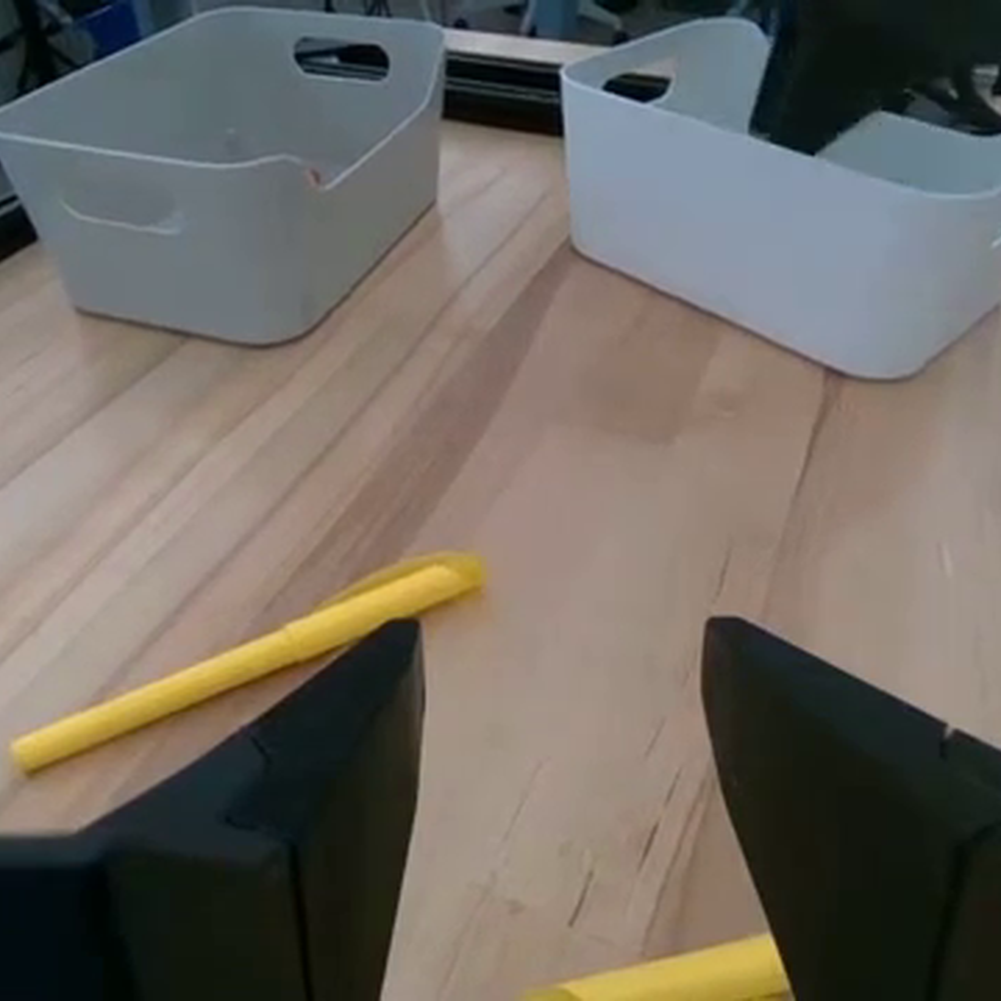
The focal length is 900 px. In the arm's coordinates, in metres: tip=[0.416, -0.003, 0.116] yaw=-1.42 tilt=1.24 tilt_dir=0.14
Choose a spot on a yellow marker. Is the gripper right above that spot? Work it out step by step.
Yellow marker: pixel (435, 579)
Going straight down, the gripper lands: below the image
Error right in the image ≈ -0.023 m
Error up in the image ≈ 0.124 m
Image right, in the arm's axes = (cos(yaw), sin(yaw)) = (cos(-1.42), sin(-1.42)) = (0.150, -0.989)
Image up, in the arm's axes = (-sin(yaw), cos(yaw)) = (0.989, 0.150)
Move = error right × image right + error up × image up = -0.023 × (0.150, -0.989) + 0.124 × (0.989, 0.150) = (0.119, 0.041) m
New position = tip + move = (0.416, -0.003) + (0.119, 0.041) = (0.535, 0.038) m
Distance to move = √(0.119² + 0.041²) = 0.126 m
Lined up (within 0.02 m)? 0.126 ≥ 0.02, so no
